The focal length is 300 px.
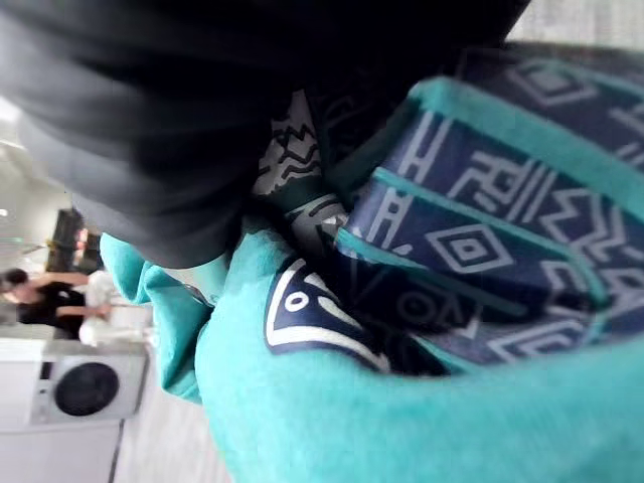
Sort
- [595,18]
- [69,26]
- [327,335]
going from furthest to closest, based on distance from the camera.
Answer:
1. [595,18]
2. [69,26]
3. [327,335]

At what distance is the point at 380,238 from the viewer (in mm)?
65

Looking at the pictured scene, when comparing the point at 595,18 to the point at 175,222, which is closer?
the point at 175,222

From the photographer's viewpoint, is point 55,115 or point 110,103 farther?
point 55,115

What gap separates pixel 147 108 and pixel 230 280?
0.04 m

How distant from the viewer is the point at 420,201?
63 millimetres

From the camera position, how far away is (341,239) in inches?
2.66

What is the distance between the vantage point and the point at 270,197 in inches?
3.03

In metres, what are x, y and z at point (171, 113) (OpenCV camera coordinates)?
(-0.032, -0.032, 0.070)

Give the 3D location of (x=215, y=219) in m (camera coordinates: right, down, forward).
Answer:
(-0.023, -0.008, 0.071)

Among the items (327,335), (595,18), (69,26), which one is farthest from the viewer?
(595,18)

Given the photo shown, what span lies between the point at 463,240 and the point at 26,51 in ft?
0.42

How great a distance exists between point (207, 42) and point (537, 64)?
7.9cm

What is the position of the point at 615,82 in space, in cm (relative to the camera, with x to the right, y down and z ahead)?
(7.0, -4.0, 6.9)

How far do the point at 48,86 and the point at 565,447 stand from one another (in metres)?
0.14

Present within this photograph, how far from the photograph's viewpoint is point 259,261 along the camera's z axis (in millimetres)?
68

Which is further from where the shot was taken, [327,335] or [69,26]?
[69,26]

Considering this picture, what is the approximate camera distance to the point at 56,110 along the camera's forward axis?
0.09 m

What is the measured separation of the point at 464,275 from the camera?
0.07 m

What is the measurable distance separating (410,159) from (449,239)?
20 millimetres

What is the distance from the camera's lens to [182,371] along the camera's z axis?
0.11 meters

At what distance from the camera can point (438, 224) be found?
0.213 ft

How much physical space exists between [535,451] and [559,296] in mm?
29
